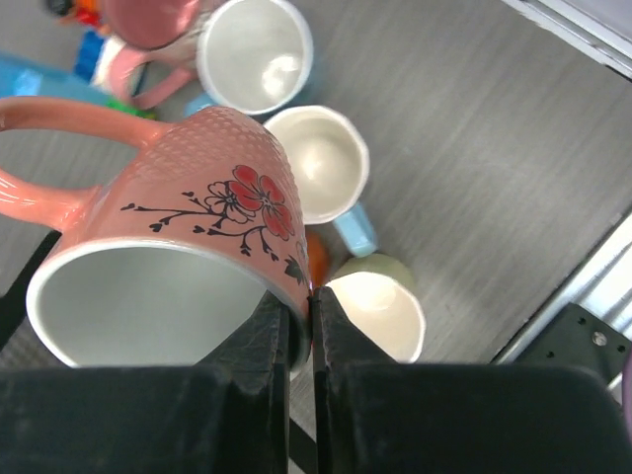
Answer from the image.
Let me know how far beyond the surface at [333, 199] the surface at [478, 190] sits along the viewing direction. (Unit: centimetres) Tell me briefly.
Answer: 8.4cm, approximately.
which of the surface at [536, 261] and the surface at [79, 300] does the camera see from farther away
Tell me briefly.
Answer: The surface at [536, 261], I'd say.
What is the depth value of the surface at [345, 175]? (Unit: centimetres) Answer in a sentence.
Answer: Its depth is about 29.1cm.
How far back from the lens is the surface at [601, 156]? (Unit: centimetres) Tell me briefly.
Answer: Roughly 35.6cm from the viewpoint.
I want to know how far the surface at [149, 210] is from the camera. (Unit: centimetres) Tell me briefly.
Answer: 10.6cm, roughly.
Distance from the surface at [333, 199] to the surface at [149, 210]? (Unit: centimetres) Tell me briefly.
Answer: Around 19.8cm.
